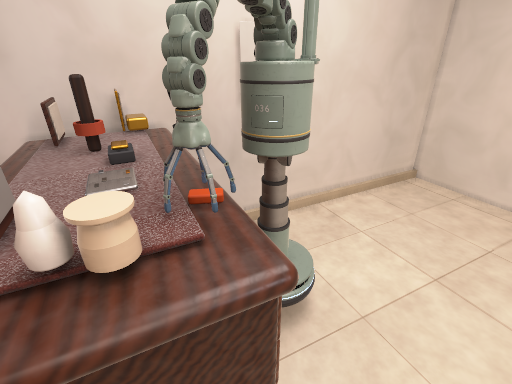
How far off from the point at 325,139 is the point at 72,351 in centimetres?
230.9

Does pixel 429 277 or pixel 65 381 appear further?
pixel 429 277

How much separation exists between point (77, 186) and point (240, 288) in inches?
25.91

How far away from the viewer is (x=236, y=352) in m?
0.579

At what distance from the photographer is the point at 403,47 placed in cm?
240.3

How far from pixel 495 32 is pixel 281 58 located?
8.055 ft

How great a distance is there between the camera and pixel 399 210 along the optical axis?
244.7cm

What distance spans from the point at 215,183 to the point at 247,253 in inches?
15.54

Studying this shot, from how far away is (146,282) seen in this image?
19.56 inches

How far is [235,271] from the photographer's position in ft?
1.708

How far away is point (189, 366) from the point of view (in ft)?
1.740

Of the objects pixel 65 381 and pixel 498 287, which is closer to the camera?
pixel 65 381

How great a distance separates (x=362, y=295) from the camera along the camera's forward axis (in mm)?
1559

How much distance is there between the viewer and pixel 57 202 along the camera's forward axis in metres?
0.743

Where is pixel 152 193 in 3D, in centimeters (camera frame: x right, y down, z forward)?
(-30.0, 0.4, 78.8)

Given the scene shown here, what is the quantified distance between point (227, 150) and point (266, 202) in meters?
0.884

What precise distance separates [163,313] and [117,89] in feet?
5.016

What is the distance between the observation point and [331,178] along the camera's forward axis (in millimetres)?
2626

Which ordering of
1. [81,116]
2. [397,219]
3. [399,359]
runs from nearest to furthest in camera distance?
1. [81,116]
2. [399,359]
3. [397,219]

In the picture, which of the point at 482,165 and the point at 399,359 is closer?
the point at 399,359

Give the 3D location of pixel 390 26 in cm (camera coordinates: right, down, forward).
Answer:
(111.7, -137.5, 225.5)

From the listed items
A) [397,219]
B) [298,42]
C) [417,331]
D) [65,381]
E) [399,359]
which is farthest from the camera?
[397,219]

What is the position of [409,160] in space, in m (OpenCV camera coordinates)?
(1.734, -0.356, 3.068)
